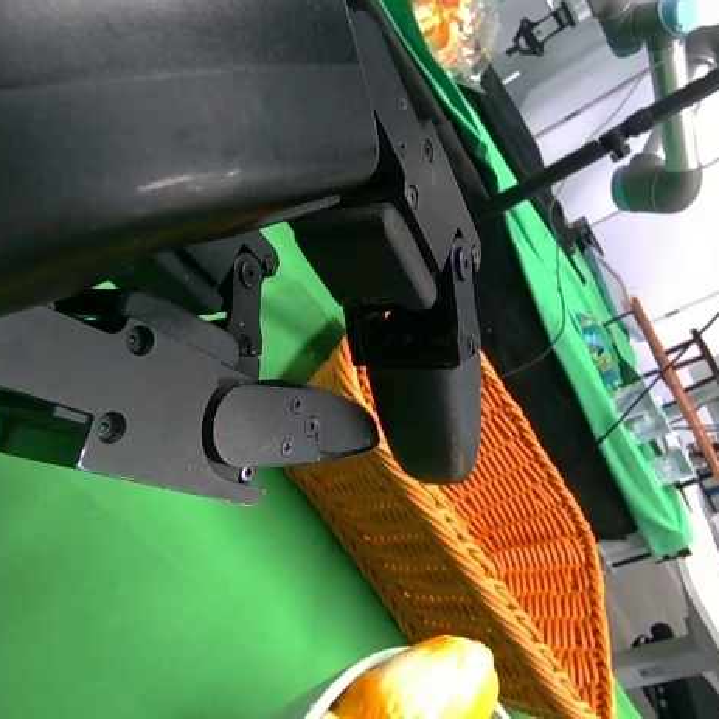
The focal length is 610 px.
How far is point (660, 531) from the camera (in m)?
0.97
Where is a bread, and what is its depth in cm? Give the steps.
Pixel: (421, 687)
Opposite edges: (359, 677), (497, 677)
Apparent size = 497 - 359 = 138 px
Actual size ≈ 4.7 cm
Depth = focal length × actual size / apparent size = 610 × 4.7 / 138 = 20.8 cm
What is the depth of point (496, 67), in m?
1.37
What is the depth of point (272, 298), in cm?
40.7
